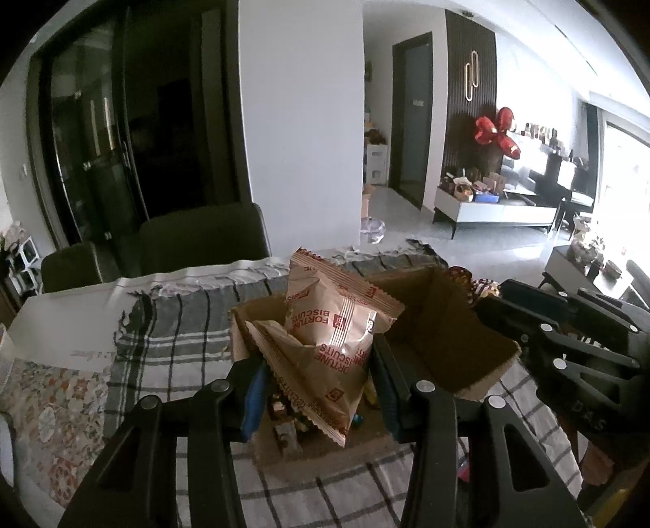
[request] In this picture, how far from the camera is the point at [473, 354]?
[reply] 22.3 centimetres
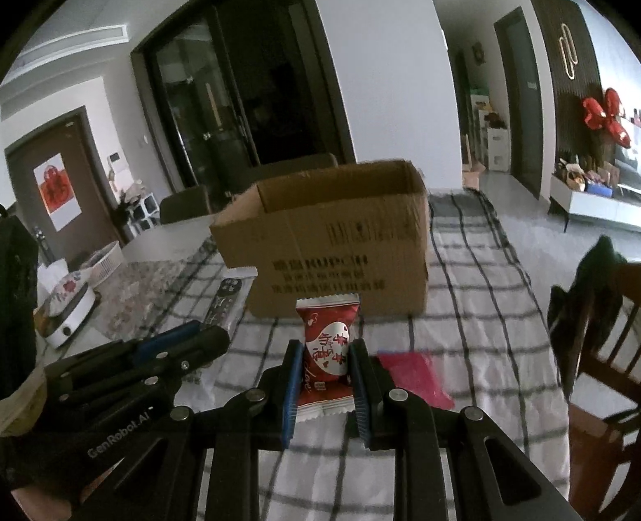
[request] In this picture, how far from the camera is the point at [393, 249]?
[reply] 23.3 centimetres
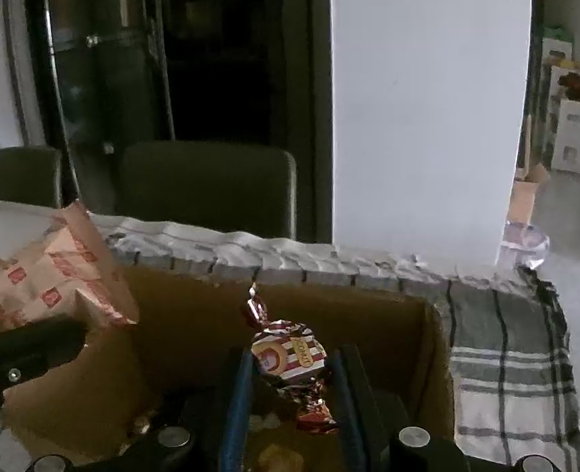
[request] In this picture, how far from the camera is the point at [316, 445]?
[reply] 30.1 centimetres
